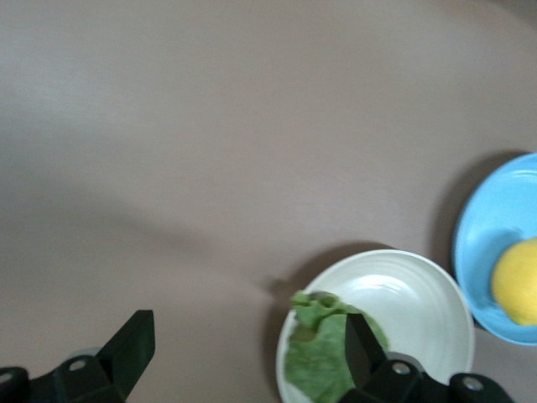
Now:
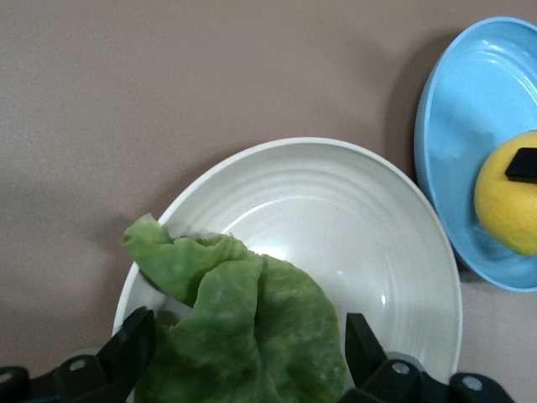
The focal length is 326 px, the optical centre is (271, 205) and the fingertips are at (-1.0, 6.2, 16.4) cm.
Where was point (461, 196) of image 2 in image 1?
[484, 274]
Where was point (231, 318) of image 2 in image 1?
[333, 341]
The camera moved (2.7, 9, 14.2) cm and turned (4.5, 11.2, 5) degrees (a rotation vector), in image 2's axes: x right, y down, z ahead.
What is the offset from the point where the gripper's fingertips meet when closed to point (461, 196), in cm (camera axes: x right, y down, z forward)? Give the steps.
Same point in image 1: (484, 274)
Lens distortion: small
Without the rotation = (484, 274) rotated by (-4.5, -11.2, -5) degrees = (411, 278)
Shift in y = 278 - 196 = 82 px
Pixels from centre = 278 - 205 = 73 px
Depth = (focal length * move down - pixels from centre * move ahead) / shift = (326 * 9 - 73 * 14.2) / 82 = (2934 - 1036.6) / 82 = 1897.4 / 82 = 23.1 cm
Right of the camera ~ 13.7 cm
Down from the camera ~ -0.6 cm
Offset = (right, down, depth) - fingertips = (13.7, -0.6, 23.1) - (-1.0, 6.2, 16.4) = (14.7, -6.8, 6.7) cm
If I closed now, would that point be between the fingertips? no
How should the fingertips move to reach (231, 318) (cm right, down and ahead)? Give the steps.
Same point in image 1: (333, 341)
Lens distortion: small
Without the rotation = (333, 341) rotated by (-4.5, -11.2, -5) degrees = (282, 365)
Shift in x = 282 - 231 = 51 px
Pixels from centre = 282 - 271 = 11 px
Depth = (focal length * move right - pixels from centre * move ahead) / shift = (326 * 2.7 - 11 * 14.2) / 51 = (880.2 - 156.2) / 51 = 724 / 51 = 14.2 cm
Right of the camera = (x - centre x) * depth / focal length = (231 - 271) * 14.2 / 326 = -1.7 cm
Down from the camera = (y - centre y) * depth / focal length = (318 - 205) * 14.2 / 326 = 4.9 cm
Offset = (right, down, depth) - fingertips = (-1.7, 4.9, 14.2) - (-1.0, 6.2, 16.4) = (-0.7, -1.3, -2.2) cm
If I closed now, would that point be between the fingertips? maybe
